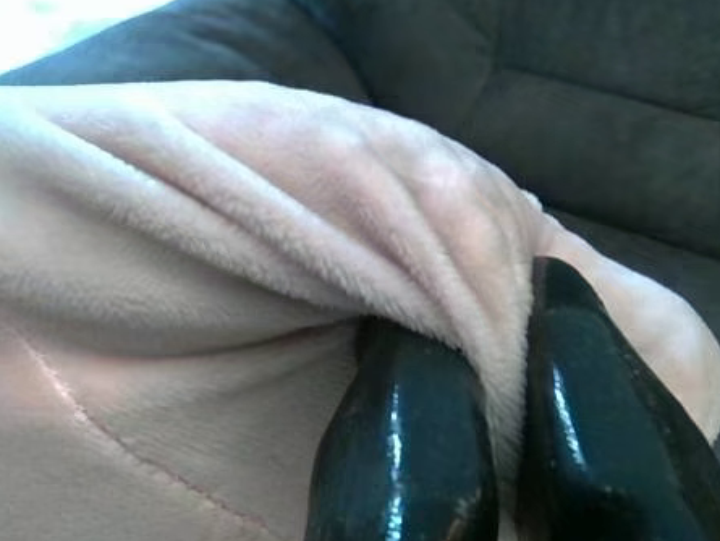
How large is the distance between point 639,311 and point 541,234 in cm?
2.8

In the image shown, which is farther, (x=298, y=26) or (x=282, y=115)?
(x=298, y=26)

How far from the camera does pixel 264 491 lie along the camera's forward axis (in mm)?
91

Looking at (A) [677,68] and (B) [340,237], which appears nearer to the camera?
(B) [340,237]

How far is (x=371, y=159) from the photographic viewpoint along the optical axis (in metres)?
0.08

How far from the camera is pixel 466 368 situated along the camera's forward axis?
0.219 feet

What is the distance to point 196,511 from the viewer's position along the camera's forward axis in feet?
0.30

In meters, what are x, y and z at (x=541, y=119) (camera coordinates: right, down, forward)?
(0.175, -0.147, 0.628)

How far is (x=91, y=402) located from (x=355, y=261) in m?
0.04

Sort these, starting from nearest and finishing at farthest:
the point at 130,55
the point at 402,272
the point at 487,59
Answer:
the point at 402,272
the point at 130,55
the point at 487,59

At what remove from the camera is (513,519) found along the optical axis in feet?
0.23

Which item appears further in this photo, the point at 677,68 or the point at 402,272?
the point at 677,68

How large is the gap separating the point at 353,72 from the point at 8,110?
1.990 ft

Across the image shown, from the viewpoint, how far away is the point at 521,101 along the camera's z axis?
629 mm

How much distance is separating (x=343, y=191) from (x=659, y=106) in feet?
2.01

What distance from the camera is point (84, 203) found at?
0.08 metres

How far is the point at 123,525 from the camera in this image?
9.0cm

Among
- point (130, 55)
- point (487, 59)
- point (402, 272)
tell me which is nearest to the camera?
point (402, 272)

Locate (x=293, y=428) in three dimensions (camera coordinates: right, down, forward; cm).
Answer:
(-0.9, 2.2, 9.0)

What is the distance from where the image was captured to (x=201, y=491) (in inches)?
3.54

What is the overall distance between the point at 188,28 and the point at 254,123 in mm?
576

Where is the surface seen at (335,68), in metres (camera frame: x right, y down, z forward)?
(-0.025, -0.200, 0.648)
